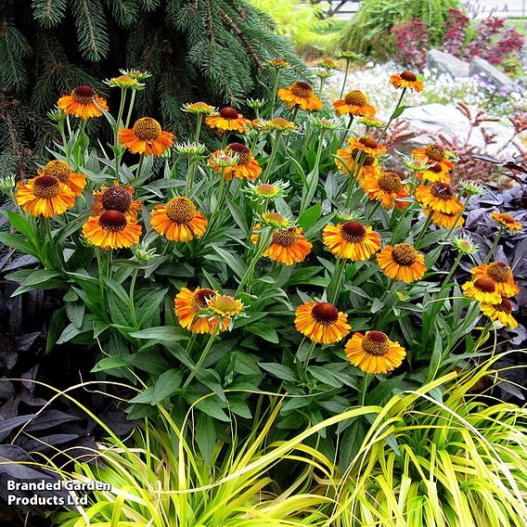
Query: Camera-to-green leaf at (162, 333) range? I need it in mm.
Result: 883 mm
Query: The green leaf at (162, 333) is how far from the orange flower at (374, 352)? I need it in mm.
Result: 213 mm
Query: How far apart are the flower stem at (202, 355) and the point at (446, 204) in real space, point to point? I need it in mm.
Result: 323 mm
